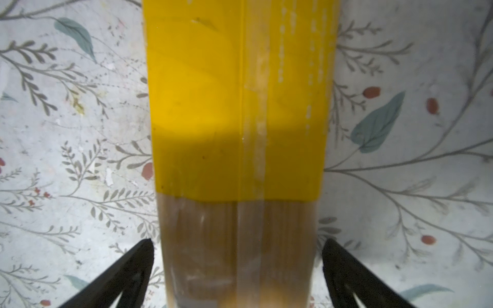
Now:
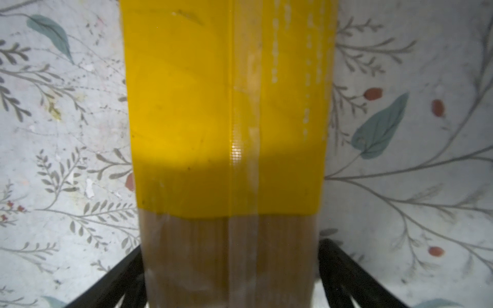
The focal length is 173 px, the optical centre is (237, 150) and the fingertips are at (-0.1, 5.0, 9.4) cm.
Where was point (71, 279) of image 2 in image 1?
[91, 259]
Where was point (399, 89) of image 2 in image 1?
[396, 88]
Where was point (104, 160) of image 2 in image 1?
[123, 151]
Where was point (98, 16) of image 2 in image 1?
[119, 19]
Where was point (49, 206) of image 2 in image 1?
[72, 193]
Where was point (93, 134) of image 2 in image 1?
[113, 128]
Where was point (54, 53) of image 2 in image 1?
[79, 52]
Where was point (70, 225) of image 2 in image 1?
[91, 211]
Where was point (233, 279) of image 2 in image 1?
[241, 257]
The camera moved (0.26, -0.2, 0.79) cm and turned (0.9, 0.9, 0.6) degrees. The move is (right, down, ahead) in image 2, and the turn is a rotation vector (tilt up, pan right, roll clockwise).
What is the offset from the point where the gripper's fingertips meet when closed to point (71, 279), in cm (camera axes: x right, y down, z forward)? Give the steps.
Same point in image 1: (91, 259)
Lens distortion: small
With the camera's turn undone = (91, 259) rotated by (-0.9, -0.9, -0.6) degrees = (86, 266)
Parallax in x = 86 − 71 = 15 px
Pixels from centre = 86 − 237 = -151 px
Depth = (focal length × move right − pixels from centre × move ahead) ÷ parallax = (173 × 0.26 − (-151) × 0.79) ÷ 15 = (44.98 − (-119.29)) ÷ 15 = 164.27 ÷ 15 = 11.0 cm
Right of the camera ≈ -10.6 cm
Down from the camera ≈ 7.8 cm
Offset = (right, down, depth) − fingertips = (-10.6, 7.8, 11.0) − (-0.1, 5.0, 9.4) = (-10.5, 2.8, 1.6) cm
Between the fingers? no
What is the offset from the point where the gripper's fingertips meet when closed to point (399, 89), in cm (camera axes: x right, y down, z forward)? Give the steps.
Same point in image 1: (396, 88)
Lens distortion: small
With the camera's turn undone = (396, 88) rotated by (-0.9, -0.9, -0.6) degrees = (390, 90)
Parallax in x = 390 − 399 = -9 px, too small to triangulate
Estimated depth ≈ 8.1 cm
Right of the camera ≈ 7.6 cm
Down from the camera ≈ -2.7 cm
Offset = (right, down, depth) − fingertips = (7.6, -2.7, 8.1) − (-0.1, 5.0, 9.4) = (7.7, -7.7, -1.3) cm
Between the fingers? no
